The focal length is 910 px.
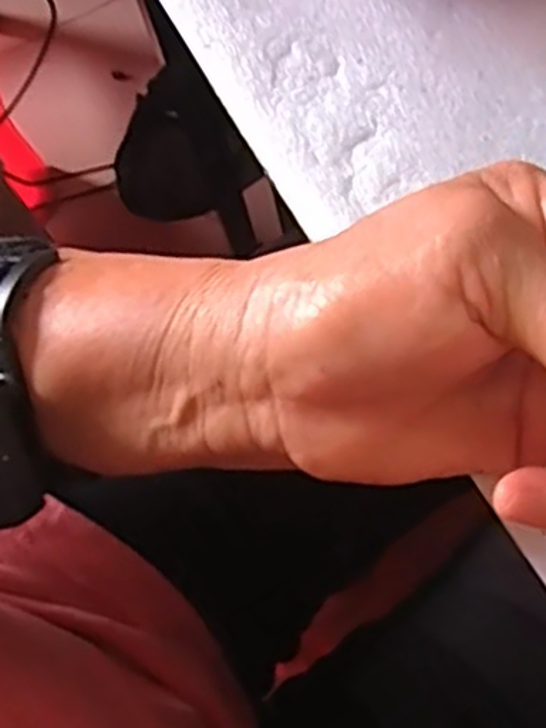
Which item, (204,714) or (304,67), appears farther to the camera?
(204,714)

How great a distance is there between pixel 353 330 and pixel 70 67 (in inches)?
43.60

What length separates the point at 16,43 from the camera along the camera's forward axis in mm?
1254

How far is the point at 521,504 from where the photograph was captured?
0.697 feet

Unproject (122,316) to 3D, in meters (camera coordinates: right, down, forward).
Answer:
(-0.039, -0.013, 0.246)

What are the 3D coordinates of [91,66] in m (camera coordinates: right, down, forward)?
(-0.237, -0.395, 1.208)

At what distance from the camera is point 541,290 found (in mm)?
198

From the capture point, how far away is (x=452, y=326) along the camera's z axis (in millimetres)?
202

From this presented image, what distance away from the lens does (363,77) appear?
0.989ft

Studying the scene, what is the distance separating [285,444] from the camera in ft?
0.769

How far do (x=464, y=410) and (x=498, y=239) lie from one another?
5.0 cm

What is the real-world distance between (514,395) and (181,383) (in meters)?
0.087

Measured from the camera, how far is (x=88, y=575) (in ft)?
1.288

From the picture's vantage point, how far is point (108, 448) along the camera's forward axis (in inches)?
10.37

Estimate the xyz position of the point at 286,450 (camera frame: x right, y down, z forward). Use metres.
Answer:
(0.004, 0.021, 0.235)

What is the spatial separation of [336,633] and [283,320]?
0.998ft

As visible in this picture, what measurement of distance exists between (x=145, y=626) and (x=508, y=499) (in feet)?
0.715

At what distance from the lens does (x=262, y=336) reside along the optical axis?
0.734 ft

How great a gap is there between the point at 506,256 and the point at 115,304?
0.107m
